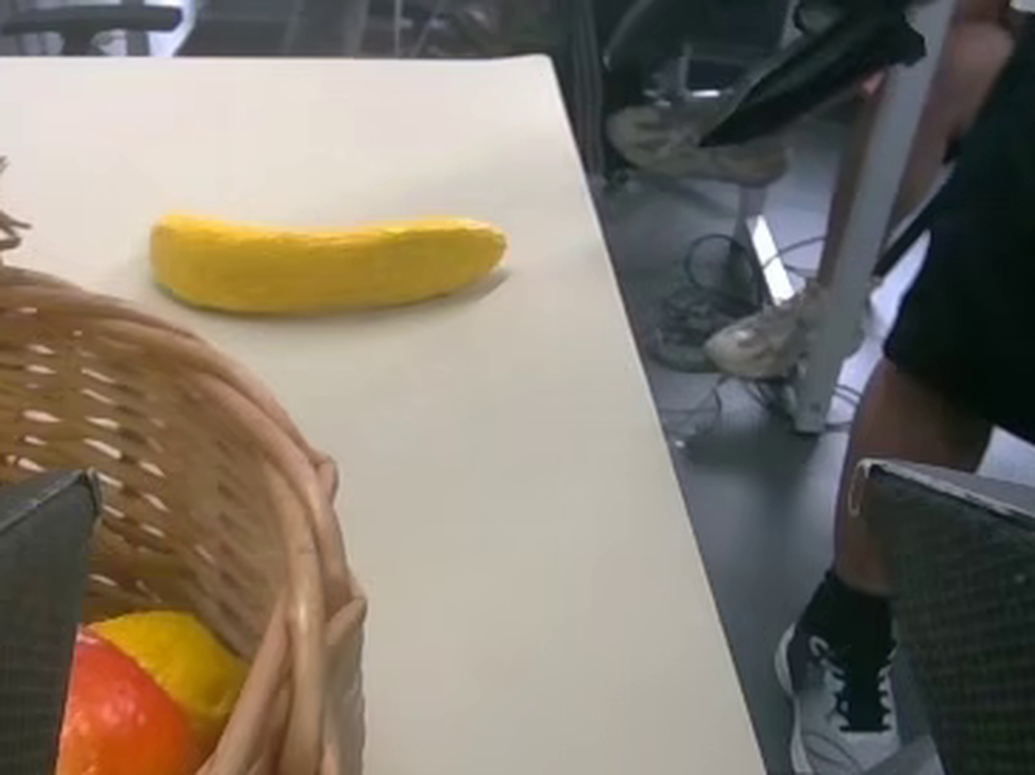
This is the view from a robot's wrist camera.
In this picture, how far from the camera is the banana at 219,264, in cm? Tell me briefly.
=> Estimated at 44 cm.
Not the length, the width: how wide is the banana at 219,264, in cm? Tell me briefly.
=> 3 cm wide.
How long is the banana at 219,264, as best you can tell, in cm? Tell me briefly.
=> Around 14 cm long.
